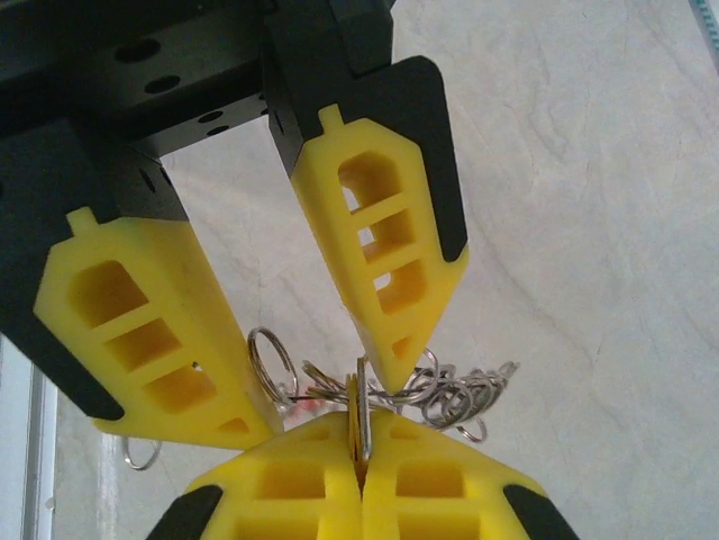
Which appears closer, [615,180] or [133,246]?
[133,246]

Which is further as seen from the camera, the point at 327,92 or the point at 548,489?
the point at 548,489

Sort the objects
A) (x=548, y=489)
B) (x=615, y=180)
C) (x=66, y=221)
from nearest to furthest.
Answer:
(x=66, y=221)
(x=548, y=489)
(x=615, y=180)

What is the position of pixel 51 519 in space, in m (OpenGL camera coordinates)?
(-0.207, -0.169, -0.299)

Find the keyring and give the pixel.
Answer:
(444, 388)

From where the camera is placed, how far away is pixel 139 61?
6.6cm

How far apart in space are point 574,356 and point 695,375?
123mm

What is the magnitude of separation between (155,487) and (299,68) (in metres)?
0.34

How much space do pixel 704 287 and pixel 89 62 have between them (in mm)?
541

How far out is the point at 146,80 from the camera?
0.07 metres

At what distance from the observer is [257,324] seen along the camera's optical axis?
0.36 meters

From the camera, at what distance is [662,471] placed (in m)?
0.38

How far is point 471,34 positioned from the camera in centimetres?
48.0

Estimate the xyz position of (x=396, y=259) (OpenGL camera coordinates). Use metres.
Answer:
(0.008, 0.002, -0.086)

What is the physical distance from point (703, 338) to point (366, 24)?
496mm

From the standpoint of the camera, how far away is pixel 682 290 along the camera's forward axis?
431 mm

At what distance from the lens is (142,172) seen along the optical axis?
0.312ft

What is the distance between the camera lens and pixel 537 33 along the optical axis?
49.6cm
